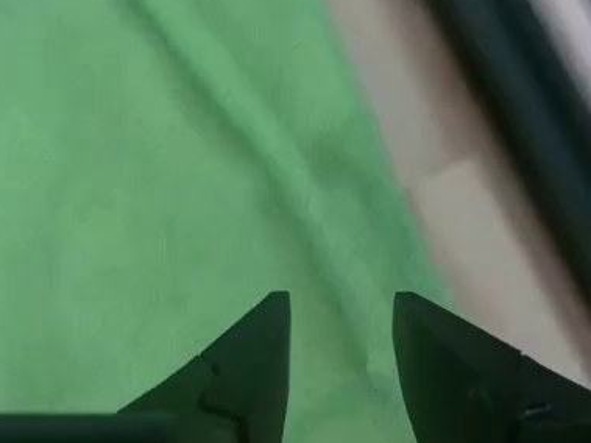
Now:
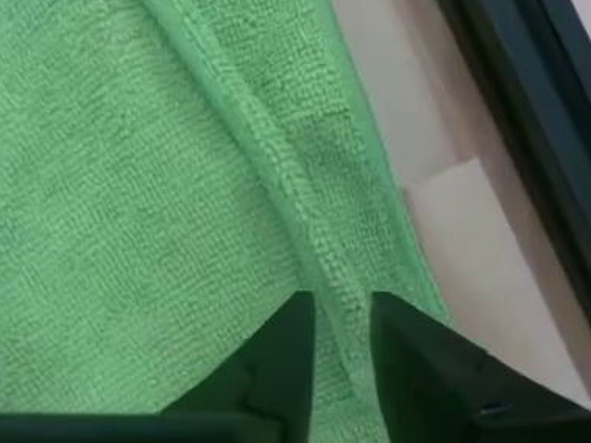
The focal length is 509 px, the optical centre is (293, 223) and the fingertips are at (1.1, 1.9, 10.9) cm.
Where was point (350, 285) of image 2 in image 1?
[364, 283]
